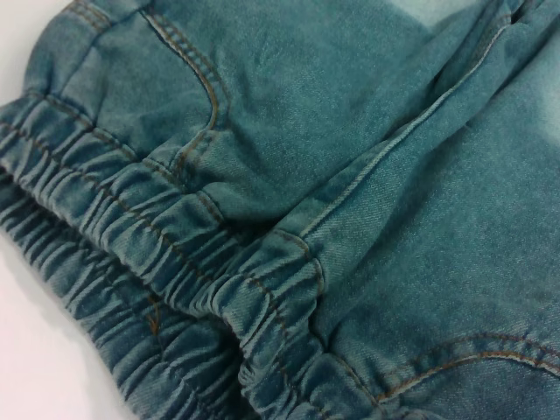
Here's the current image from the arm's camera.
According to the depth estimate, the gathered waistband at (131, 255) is 21.4 centimetres from the camera.
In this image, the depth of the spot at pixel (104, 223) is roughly 21.7 centimetres.
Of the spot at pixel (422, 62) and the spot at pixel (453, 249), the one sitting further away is the spot at pixel (422, 62).
